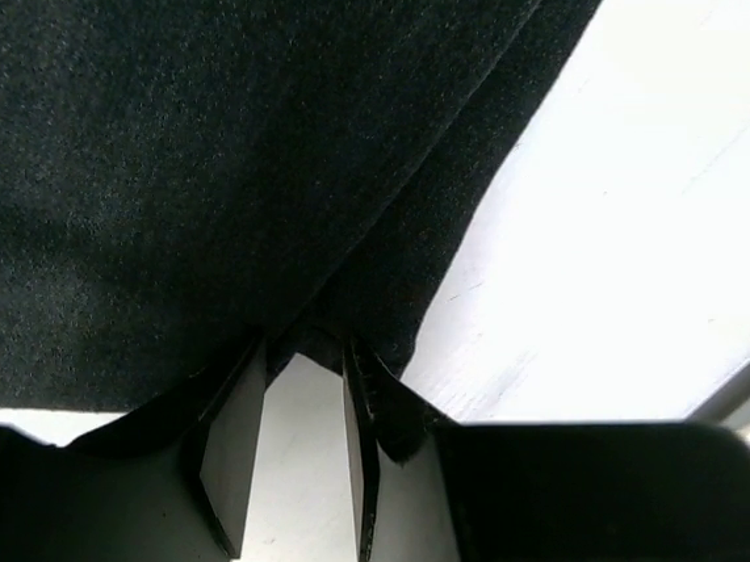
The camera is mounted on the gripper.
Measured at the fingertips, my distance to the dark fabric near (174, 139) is 6.6 cm.
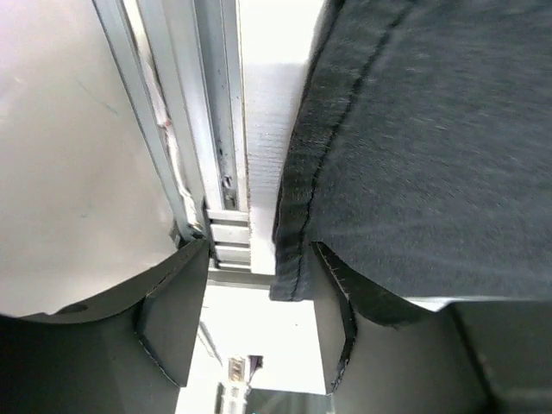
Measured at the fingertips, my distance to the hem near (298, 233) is 1.8 cm.
